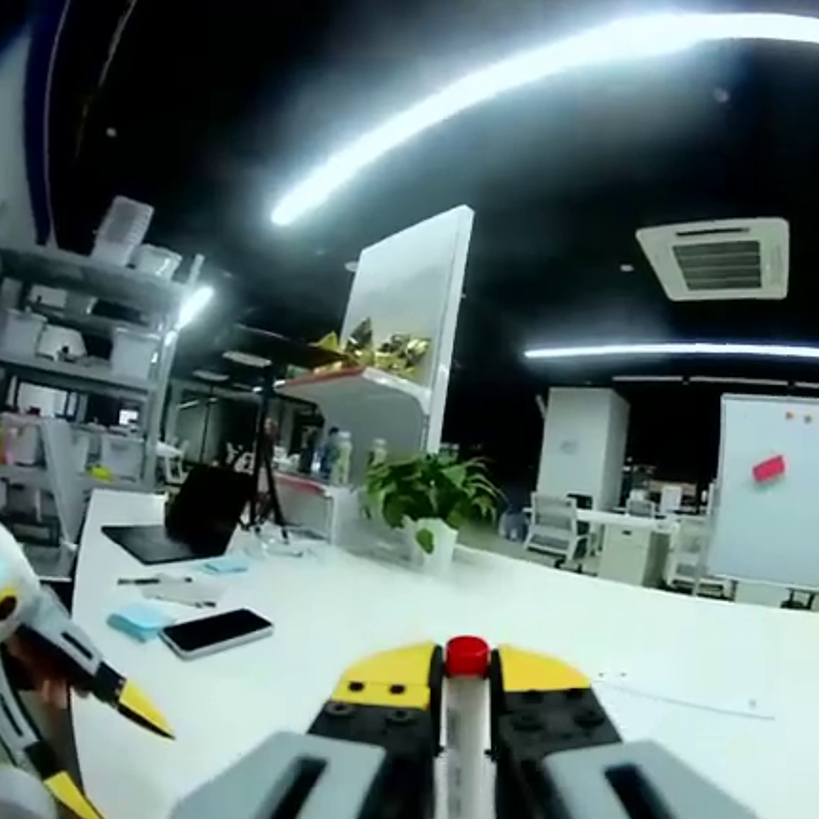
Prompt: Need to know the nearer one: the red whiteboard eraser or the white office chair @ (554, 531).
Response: The red whiteboard eraser.

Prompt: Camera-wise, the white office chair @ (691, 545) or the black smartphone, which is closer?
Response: The black smartphone.

